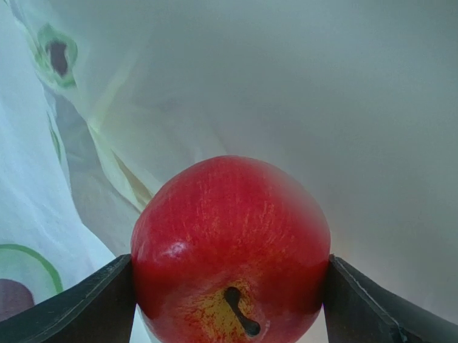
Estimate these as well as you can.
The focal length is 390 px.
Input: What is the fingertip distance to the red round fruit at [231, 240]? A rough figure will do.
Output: Approximately 4 cm.
